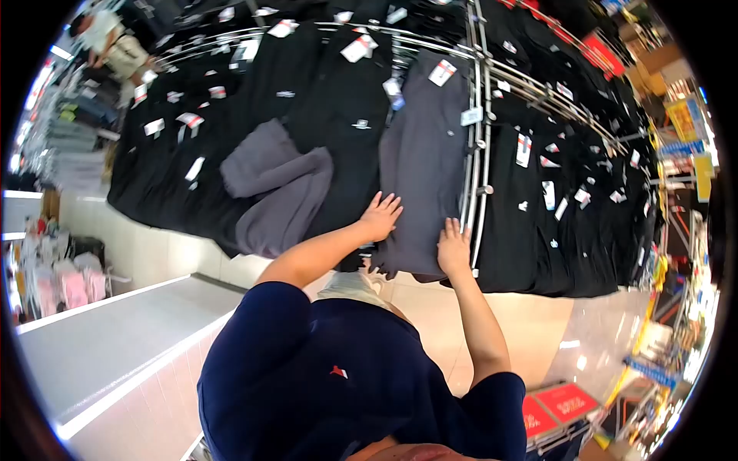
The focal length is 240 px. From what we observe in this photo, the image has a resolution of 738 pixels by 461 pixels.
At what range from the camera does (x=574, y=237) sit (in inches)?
24.75

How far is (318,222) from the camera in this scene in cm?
59.6

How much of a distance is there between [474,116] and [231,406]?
82.0 cm

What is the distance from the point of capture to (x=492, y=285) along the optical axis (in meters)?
0.599

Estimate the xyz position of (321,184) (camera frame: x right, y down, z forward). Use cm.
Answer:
(-12.3, -12.8, 64.1)

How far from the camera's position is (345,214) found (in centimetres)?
60.8

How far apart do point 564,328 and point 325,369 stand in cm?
227.4

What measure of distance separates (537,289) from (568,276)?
173mm

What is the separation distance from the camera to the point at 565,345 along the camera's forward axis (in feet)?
4.633

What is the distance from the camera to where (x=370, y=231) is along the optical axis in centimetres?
54.4

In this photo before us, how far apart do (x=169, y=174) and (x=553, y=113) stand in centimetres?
140.3

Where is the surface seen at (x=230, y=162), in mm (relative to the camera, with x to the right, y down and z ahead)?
(-403, -204, 597)

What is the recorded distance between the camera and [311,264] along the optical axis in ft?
1.353

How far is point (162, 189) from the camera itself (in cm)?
56.1

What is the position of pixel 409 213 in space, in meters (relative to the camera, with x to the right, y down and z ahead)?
(0.125, -0.051, 0.677)

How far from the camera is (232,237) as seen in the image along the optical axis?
566 mm

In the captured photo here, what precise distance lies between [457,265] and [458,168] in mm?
324

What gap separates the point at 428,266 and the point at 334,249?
28.9cm
